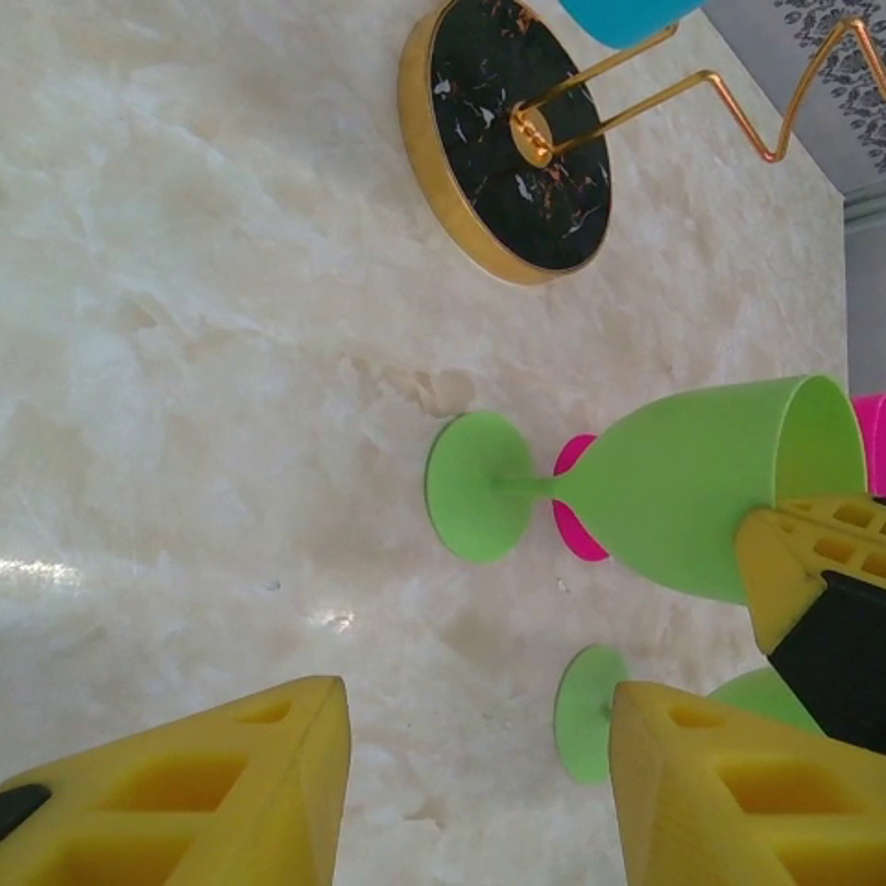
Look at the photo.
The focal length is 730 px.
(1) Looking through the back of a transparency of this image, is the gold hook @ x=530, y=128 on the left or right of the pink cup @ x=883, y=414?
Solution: right
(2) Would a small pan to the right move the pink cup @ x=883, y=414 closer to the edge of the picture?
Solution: no
